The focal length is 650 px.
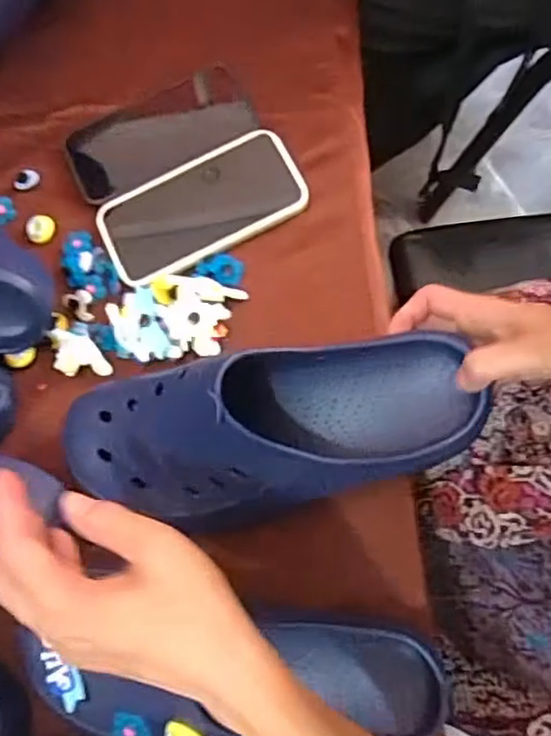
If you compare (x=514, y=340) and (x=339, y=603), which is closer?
(x=514, y=340)

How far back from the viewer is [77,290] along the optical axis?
53.6 cm

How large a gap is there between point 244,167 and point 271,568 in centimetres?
32.5

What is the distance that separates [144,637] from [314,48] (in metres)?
0.525

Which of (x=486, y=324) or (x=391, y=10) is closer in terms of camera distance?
(x=486, y=324)

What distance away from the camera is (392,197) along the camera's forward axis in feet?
4.113

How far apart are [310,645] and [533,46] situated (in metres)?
0.774

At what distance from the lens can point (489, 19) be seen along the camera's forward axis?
73.5cm

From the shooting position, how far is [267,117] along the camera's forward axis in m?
0.568

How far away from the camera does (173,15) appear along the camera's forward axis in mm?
619

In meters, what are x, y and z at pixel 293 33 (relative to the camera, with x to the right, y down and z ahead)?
(0.017, -0.309, 0.598)

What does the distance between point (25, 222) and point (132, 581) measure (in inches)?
15.70

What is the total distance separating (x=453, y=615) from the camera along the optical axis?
54.4 cm

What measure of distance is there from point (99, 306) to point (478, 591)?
0.398 metres

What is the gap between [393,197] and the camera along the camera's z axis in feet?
4.105

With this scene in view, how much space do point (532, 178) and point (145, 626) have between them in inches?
48.11

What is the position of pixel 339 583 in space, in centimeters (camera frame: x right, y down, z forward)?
(4.8, 15.9, 48.3)

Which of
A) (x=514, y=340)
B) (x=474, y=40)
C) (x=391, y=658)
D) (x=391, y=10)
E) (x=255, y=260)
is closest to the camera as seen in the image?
(x=514, y=340)

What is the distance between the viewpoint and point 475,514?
1.731ft

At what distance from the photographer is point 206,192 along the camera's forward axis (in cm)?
54.4

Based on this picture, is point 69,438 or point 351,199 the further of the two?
point 351,199

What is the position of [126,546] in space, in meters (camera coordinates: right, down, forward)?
(-0.068, 0.082, 0.298)

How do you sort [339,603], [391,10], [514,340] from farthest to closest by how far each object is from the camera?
1. [391,10]
2. [339,603]
3. [514,340]
